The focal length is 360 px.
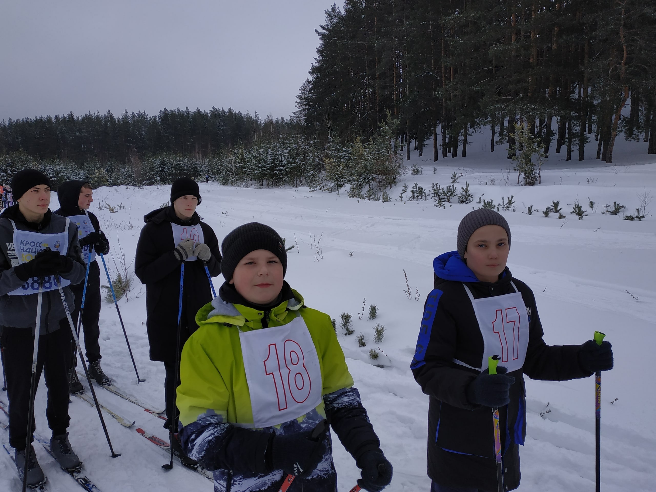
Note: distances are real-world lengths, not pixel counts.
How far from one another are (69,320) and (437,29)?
26862mm

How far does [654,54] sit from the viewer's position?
1359 centimetres

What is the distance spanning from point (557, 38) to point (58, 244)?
21.0 m

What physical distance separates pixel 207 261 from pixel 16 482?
2.04m

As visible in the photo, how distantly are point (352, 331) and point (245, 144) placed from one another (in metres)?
71.5

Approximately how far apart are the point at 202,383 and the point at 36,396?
3647mm

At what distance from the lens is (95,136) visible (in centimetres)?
7469

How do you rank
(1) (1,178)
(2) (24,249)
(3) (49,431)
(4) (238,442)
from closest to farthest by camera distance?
(4) (238,442)
(2) (24,249)
(3) (49,431)
(1) (1,178)

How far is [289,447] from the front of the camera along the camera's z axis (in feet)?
4.01

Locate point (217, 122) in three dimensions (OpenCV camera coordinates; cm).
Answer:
(-2385, -2685, 7719)

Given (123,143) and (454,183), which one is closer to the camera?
(454,183)

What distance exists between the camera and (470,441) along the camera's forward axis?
67.4 inches

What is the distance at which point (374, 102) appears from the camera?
1170 inches

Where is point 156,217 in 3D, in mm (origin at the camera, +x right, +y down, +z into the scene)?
(-1437, -242, 2988)

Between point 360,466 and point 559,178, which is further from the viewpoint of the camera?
point 559,178

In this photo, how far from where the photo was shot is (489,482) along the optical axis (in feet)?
5.64

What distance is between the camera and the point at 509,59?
56.4ft

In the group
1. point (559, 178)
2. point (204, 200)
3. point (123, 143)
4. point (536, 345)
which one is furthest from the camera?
point (123, 143)

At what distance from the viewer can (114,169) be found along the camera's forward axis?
4803cm

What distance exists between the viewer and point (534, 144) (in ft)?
39.8

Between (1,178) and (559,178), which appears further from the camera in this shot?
(1,178)

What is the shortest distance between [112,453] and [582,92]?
30.4 m

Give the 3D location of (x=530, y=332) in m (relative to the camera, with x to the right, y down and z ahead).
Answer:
(1.09, 0.46, 1.91)
